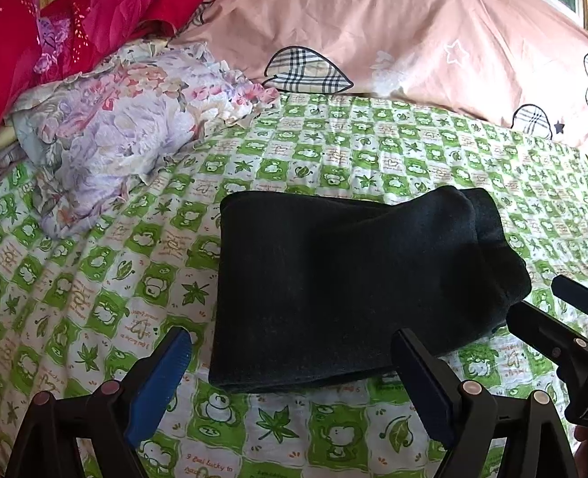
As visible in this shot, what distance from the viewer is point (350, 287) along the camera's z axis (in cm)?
17.7

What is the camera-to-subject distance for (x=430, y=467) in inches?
4.55

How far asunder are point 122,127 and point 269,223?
0.288 m

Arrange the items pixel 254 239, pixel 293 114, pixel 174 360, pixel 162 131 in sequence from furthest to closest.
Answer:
pixel 293 114, pixel 162 131, pixel 254 239, pixel 174 360

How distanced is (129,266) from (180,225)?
0.077 meters

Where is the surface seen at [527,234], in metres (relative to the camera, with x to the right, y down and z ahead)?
(0.323, -0.011, 0.280)

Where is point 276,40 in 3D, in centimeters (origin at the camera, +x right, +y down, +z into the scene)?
(-3.4, -41.4, 46.4)

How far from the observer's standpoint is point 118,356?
6.87 inches

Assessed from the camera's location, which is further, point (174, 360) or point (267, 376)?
point (267, 376)

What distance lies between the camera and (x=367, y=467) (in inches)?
4.91

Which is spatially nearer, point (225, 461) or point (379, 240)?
point (225, 461)

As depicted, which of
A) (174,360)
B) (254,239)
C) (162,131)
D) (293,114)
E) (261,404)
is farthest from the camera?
(293,114)

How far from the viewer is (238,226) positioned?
206 millimetres

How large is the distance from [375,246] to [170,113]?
1.225 ft

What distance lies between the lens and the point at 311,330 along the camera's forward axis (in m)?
0.151

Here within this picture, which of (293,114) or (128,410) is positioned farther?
(293,114)

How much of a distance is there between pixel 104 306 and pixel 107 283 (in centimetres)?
2.7

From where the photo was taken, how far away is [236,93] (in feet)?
1.584

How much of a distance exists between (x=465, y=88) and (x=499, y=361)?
535 mm

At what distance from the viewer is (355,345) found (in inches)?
5.81

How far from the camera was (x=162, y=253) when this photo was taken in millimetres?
259

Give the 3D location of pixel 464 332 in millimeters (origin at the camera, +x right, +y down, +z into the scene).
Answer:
(116, 62, 153)

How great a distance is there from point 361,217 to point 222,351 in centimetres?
14.8
